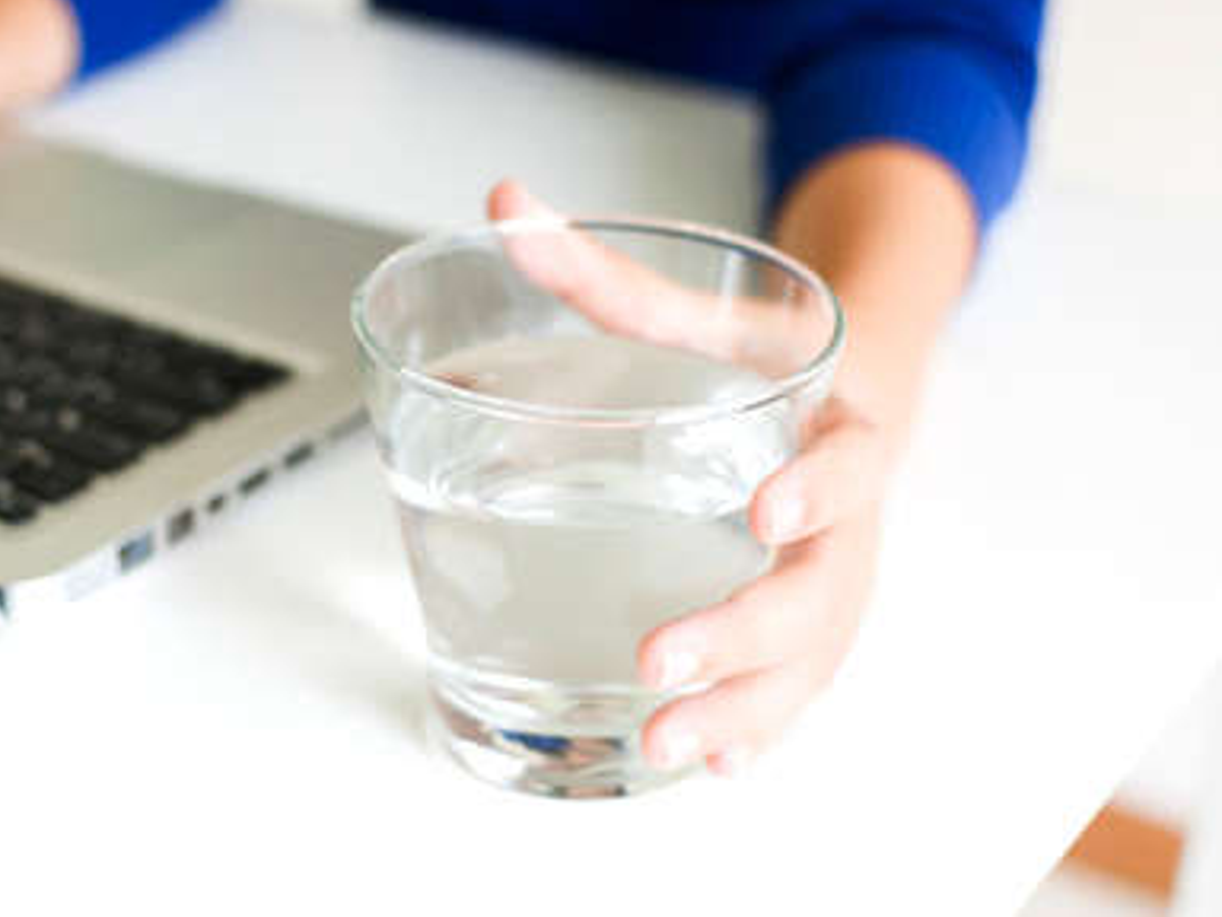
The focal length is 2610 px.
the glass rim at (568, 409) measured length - 8.4 cm
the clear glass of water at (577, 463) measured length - 10.1 cm
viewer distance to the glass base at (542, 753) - 45.5 cm
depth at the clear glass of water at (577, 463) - 44.0 cm
